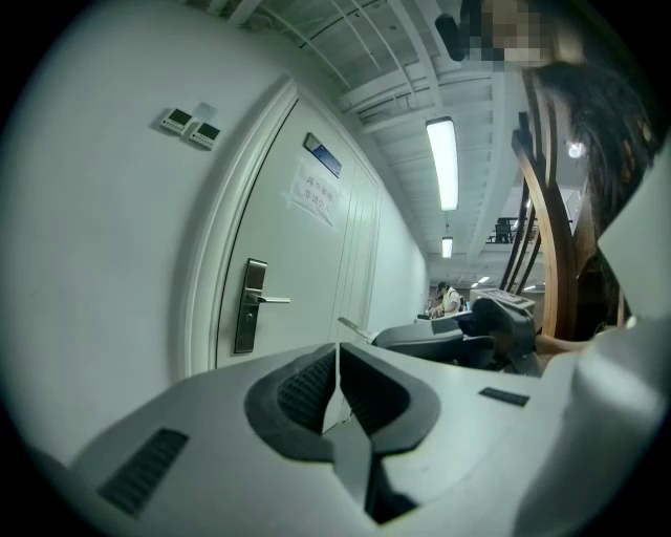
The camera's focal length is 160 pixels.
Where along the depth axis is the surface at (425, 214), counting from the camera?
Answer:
2.504m
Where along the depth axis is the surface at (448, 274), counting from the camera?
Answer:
3.904m
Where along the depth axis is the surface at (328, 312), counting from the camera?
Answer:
0.848m
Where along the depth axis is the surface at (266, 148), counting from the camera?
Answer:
0.514m
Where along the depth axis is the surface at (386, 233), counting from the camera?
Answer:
1.528m
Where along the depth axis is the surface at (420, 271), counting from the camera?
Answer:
3.160m
